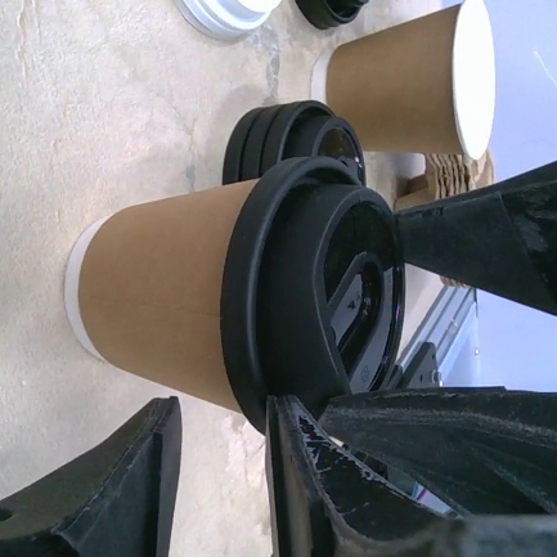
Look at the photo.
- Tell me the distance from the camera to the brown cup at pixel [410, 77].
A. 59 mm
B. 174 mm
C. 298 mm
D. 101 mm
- C.
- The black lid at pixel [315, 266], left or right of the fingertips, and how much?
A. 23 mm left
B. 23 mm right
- B.
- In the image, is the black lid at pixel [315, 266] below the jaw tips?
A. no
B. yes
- A.
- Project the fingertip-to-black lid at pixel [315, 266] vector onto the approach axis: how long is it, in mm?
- 22 mm
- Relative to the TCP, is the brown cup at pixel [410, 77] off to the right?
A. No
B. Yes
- B.
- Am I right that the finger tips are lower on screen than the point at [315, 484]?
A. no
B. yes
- A.
